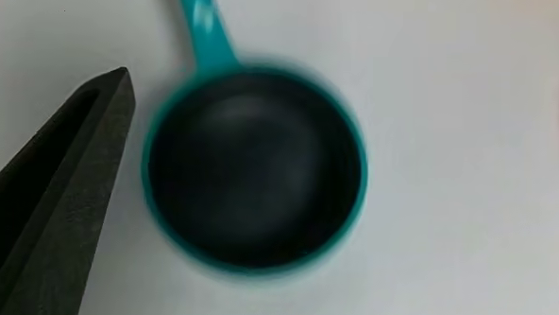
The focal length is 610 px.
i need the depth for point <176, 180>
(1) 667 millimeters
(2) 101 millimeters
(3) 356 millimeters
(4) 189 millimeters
(3)

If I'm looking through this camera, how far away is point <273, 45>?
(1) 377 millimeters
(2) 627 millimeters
(1)

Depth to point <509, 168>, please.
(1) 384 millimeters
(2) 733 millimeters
(1)

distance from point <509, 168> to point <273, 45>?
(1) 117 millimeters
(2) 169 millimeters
(2)

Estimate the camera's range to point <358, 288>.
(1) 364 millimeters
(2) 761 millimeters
(1)

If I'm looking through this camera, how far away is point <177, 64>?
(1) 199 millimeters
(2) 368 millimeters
(2)

